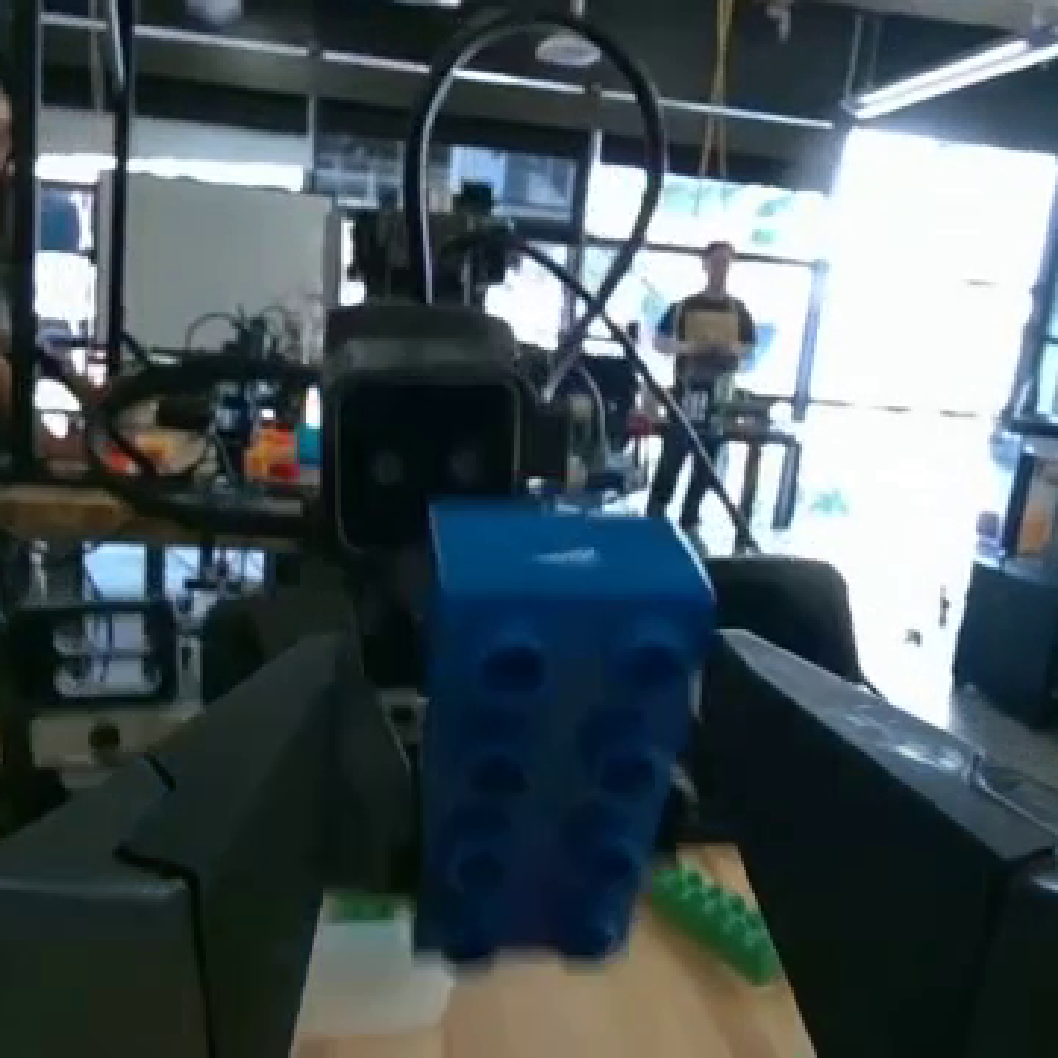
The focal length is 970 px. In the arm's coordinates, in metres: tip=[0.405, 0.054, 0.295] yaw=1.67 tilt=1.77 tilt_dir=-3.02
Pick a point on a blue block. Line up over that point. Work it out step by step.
Blue block: at (559, 721)
Spot straight below the gripper: (552, 688)
Offset right in the picture ≈ 0.001 m
Offset up in the picture ≈ 0.002 m
Picture right, in the arm's axes = (cos(yaw), sin(yaw)) = (cos(1.67), sin(1.67)) = (-0.099, 0.995)
Picture up, in the arm's axes = (-sin(yaw), cos(yaw)) = (-0.995, -0.099)
Move = offset right × picture right + offset up × picture up = 0.001 × (-0.099, 0.995) + 0.002 × (-0.995, -0.099) = (-0.002, 0.001) m
Target = tip + move = (0.405, 0.054) + (-0.002, 0.001) = (0.403, 0.055) m
Distance to move = √((-0.002)² + 0.001²) = 0.002 m
Lined up before moving (within 0.02 m)? 0.002 < 0.02, so yes
